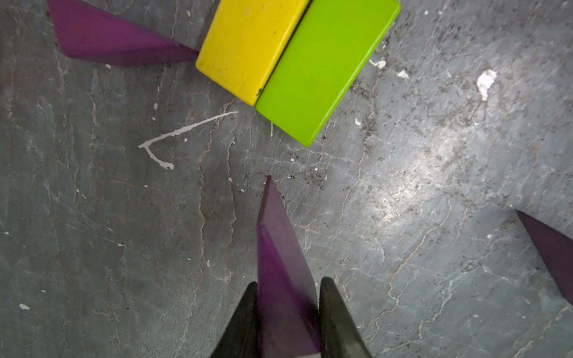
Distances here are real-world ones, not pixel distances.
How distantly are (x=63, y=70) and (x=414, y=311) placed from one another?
10.22 inches

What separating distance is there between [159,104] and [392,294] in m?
0.181

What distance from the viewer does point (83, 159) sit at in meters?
0.150

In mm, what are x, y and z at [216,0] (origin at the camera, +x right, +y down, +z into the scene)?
(-35, -85, 110)

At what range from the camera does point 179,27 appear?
11.6 centimetres

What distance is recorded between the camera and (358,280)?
14.3cm

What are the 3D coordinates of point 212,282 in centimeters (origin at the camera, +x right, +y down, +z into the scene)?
(-5.3, 7.0, 16.3)

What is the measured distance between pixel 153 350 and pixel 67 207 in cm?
12.9

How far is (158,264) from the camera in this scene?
0.544 ft

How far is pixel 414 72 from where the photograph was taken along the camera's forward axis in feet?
0.345

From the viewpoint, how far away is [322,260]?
0.143m

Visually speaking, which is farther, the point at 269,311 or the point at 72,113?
the point at 72,113

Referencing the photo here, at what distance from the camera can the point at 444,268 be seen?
0.132 m

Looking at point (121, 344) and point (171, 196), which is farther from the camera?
point (121, 344)

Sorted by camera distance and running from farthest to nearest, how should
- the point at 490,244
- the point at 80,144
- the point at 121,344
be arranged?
the point at 121,344
the point at 80,144
the point at 490,244

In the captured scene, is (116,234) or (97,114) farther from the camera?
(116,234)

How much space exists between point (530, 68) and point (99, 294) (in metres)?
0.309

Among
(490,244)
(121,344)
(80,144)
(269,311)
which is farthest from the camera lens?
(121,344)

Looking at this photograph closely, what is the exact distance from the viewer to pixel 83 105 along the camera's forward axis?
13.8cm

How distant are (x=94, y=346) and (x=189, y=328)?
4.06 inches

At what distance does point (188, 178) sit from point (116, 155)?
50 millimetres

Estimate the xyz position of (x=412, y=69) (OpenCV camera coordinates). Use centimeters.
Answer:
(6.2, -5.0, 10.5)

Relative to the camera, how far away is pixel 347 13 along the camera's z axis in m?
0.078
